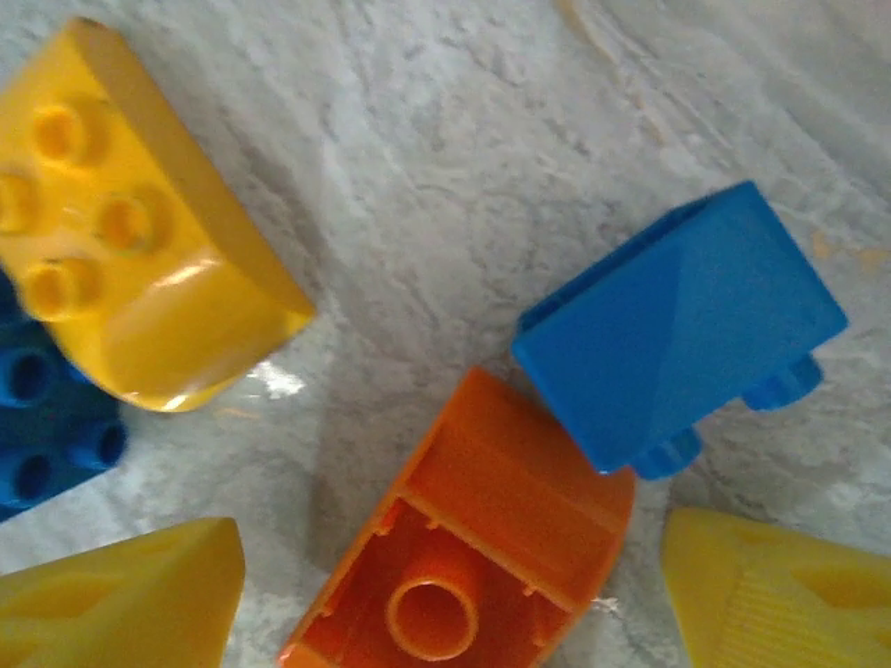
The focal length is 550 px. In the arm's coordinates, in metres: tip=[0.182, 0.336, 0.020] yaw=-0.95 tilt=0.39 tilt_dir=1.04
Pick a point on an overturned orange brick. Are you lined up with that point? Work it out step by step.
Overturned orange brick: at (474, 558)
Spot straight below the gripper: (453, 540)
Offset right in the picture ≈ 0.005 m
Offset up in the picture ≈ 0.002 m
Picture right, in the arm's axes = (cos(yaw), sin(yaw)) = (cos(-0.95), sin(-0.95)) = (0.582, -0.813)
Picture up, in the arm's axes = (-sin(yaw), cos(yaw)) = (0.813, 0.582)
Move = offset right × picture right + offset up × picture up = 0.005 × (0.582, -0.813) + 0.002 × (0.813, 0.582) = (0.005, -0.003) m
Goal = tip + move = (0.182, 0.336) + (0.005, -0.003) = (0.187, 0.333) m
Distance to move = √(0.005² + (-0.003)²) = 0.006 m
Lined up (within 0.02 m)? 0.006 < 0.02, so yes
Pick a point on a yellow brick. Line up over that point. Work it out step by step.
Yellow brick: at (127, 266)
Spot straight below the gripper: (453, 540)
Offset right in the picture ≈ -0.046 m
Offset up in the picture ≈ 0.048 m
Picture right, in the arm's axes = (cos(yaw), sin(yaw)) = (cos(-0.95), sin(-0.95)) = (0.582, -0.813)
Picture up, in the arm's axes = (-sin(yaw), cos(yaw)) = (0.813, 0.582)
Move = offset right × picture right + offset up × picture up = -0.046 × (0.582, -0.813) + 0.048 × (0.813, 0.582) = (0.012, 0.065) m
Goal = tip + move = (0.182, 0.336) + (0.012, 0.065) = (0.194, 0.401) m
Distance to move = √(0.012² + 0.065²) = 0.066 m
Lined up before the move (within 0.02 m)? 0.066 ≥ 0.02, so no
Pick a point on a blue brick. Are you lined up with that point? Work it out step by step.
Blue brick: at (682, 336)
Spot straight below the gripper: (453, 540)
Offset right in the picture ≈ 0.030 m
Offset up in the picture ≈ 0.037 m
Picture right, in the arm's axes = (cos(yaw), sin(yaw)) = (cos(-0.95), sin(-0.95)) = (0.582, -0.813)
Picture up, in the arm's axes = (-sin(yaw), cos(yaw)) = (0.813, 0.582)
Move = offset right × picture right + offset up × picture up = 0.030 × (0.582, -0.813) + 0.037 × (0.813, 0.582) = (0.048, -0.003) m
Goal = tip + move = (0.182, 0.336) + (0.048, -0.003) = (0.230, 0.333) m
Distance to move = √(0.048² + (-0.003)²) = 0.048 m
Lined up (within 0.02 m)? 0.048 ≥ 0.02, so no
